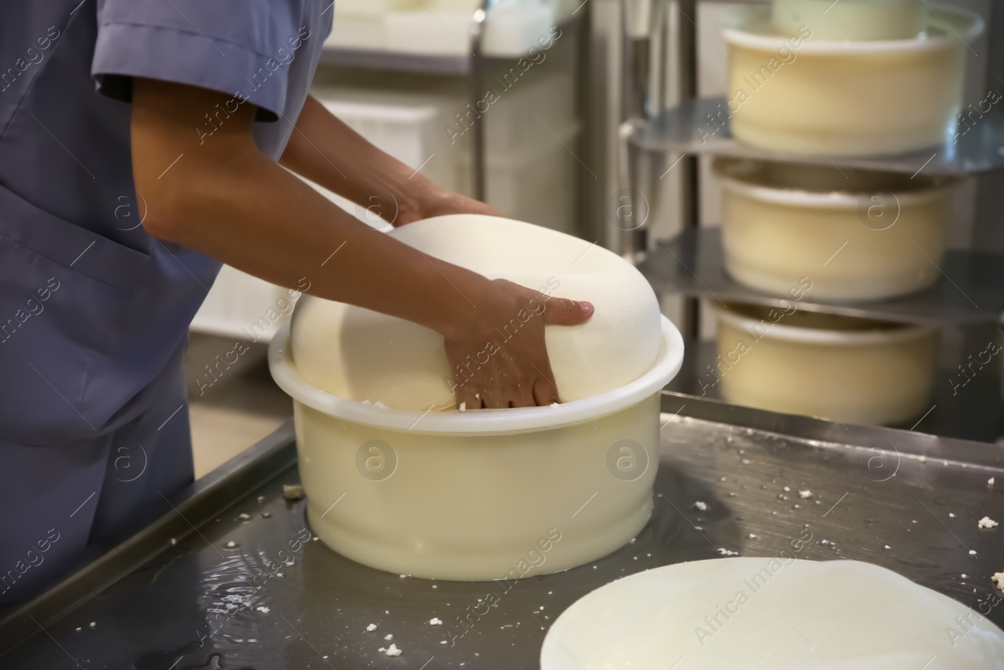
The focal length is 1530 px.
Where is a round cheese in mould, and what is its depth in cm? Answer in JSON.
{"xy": [493, 254], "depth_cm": 129.2}
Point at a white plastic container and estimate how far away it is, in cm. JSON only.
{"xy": [480, 477], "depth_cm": 121.8}
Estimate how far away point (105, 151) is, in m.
1.160
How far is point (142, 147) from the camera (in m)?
1.021
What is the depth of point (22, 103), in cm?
112.2
